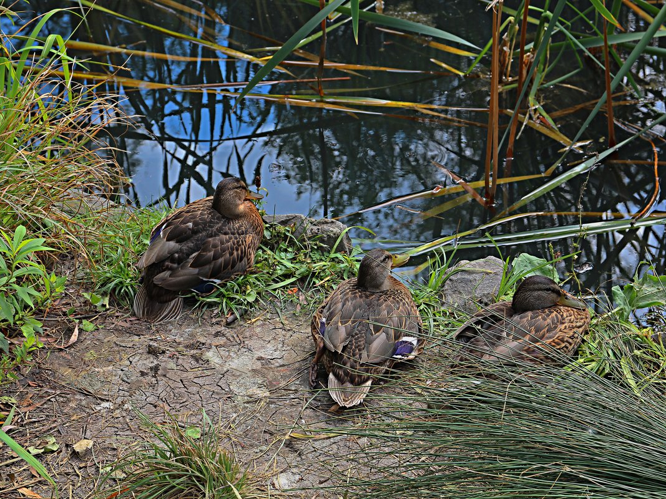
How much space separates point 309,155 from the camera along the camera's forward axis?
20.3 ft

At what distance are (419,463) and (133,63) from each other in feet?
19.8

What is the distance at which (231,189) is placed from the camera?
4296 millimetres

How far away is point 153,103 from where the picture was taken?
6739 millimetres

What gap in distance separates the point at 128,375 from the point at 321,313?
3.37 ft

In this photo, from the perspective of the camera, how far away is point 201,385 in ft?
11.5

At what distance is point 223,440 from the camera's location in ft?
10.3

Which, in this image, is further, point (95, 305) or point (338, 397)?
point (95, 305)

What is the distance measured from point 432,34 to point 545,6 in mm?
824

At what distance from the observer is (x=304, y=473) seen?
117 inches

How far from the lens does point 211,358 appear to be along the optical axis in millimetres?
3682

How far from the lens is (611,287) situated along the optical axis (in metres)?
4.67

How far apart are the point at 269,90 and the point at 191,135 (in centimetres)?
96

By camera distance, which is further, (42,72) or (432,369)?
(42,72)

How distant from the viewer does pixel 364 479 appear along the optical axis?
280 centimetres

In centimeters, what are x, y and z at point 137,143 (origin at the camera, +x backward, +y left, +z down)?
(-629, 176, -95)

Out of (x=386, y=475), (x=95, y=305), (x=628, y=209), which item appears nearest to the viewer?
(x=386, y=475)

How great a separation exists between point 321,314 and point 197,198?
2.40m

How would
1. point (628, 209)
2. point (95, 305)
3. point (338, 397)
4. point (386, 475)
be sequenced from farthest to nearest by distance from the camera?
point (628, 209) → point (95, 305) → point (338, 397) → point (386, 475)

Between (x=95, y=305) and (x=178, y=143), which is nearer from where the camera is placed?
(x=95, y=305)

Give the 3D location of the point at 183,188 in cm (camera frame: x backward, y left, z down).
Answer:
(-577, 123, -50)

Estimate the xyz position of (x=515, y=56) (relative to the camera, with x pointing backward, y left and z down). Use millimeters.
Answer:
(-7166, -1887, -2000)

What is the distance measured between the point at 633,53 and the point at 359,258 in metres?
2.37
